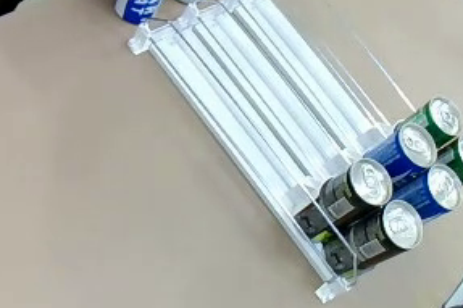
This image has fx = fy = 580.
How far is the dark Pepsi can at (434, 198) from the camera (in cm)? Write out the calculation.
Physical size ≈ 4.6 cm
Edges: (420, 176), (444, 213)
Size in pixels = √((444 − 420)² + (213 − 176)²) = 44 px
Depth = focal length × physical size ÷ size in pixels = 580 × 4.6 ÷ 44 = 60.6 cm
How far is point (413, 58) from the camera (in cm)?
87.1
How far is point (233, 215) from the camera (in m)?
0.641
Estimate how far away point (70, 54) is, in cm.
63.8
